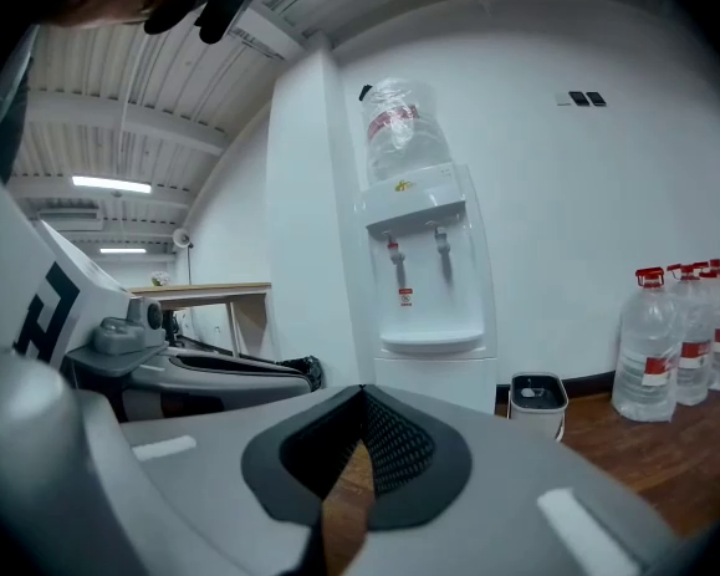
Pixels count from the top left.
(1) What's the camera depth reading for pixel <333, 143>, in centimetres?
Solution: 77 centimetres
(2) How far does pixel <423, 203> sit from pixel <333, 143>, in centimetres?
Solution: 68 centimetres
(3) Which would the camera see as farther away: pixel <489, 230> or pixel <240, 299>?
Solution: pixel <240, 299>
(4) How far into the scene is pixel <423, 203>, counting from the camera, in centimetres?
Solution: 38 centimetres
(5) Could you estimate how far pixel <224, 240> is from the camera, in centimetres?
Solution: 184 centimetres
(6) Going by depth from the camera, is pixel <373, 399> the nearer one relative to pixel <412, 218>? Yes or no?
Solution: yes
(7) Can you measure pixel <489, 230> to pixel <224, 240>, in centimetres?
Solution: 239 centimetres
